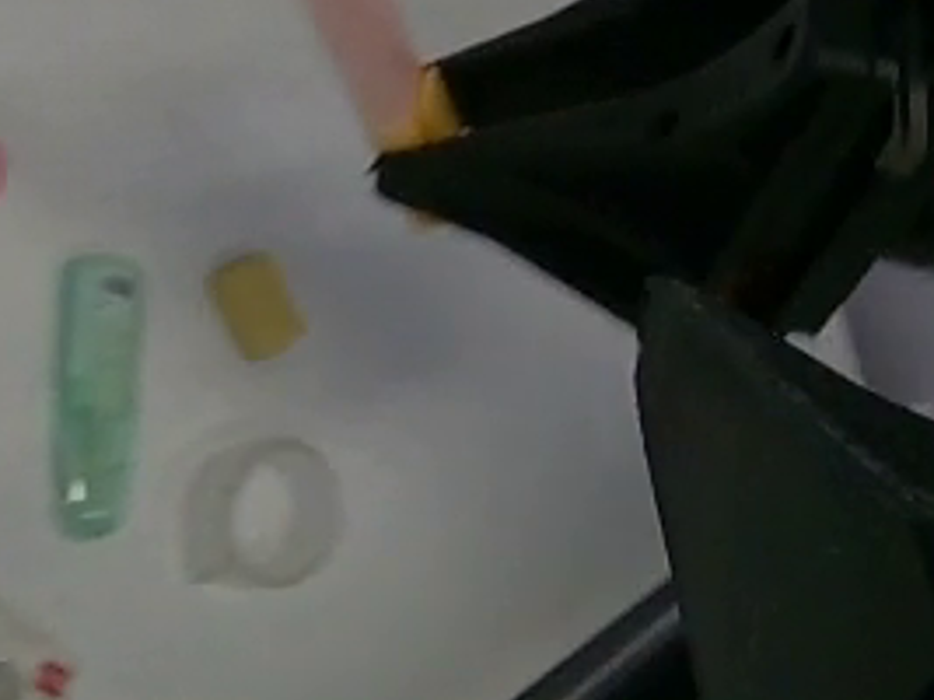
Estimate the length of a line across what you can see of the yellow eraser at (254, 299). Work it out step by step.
Physical span ≈ 3.5 cm
Edge pixels: (235, 261), (280, 352)
Span in pixels = sqrt((280 - 235)^2 + (352 - 261)^2) = 102 px
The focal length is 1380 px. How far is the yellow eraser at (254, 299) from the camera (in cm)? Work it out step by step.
Depth = focal length * physical span / span in pixels = 1380 * 3.5 / 102 = 47.4 cm
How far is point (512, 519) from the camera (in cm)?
54.9
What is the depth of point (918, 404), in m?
0.82
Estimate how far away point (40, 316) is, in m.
0.42
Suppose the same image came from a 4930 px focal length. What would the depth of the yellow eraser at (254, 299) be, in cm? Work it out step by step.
Depth = focal length * physical span / span in pixels = 4930 * 3.5 / 102 = 169.2 cm
